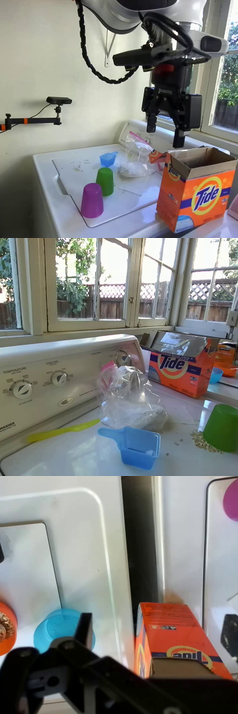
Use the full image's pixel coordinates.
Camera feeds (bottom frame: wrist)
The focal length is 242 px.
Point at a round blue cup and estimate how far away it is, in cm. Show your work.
Location: (52, 624)
Endpoints: (34, 640), (80, 613)
Size in pixels = sqrt((80 - 34)^2 + (640 - 613)^2) = 53 px
True size: about 10.4 cm
Distance = focal length * true size / size in pixels = 242 * 10.4 / 53 = 47.5 cm
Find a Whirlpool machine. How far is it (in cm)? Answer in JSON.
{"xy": [82, 525], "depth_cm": 43.9}
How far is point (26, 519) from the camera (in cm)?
43.3
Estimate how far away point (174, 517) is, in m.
0.445
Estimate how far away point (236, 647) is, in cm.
14.1
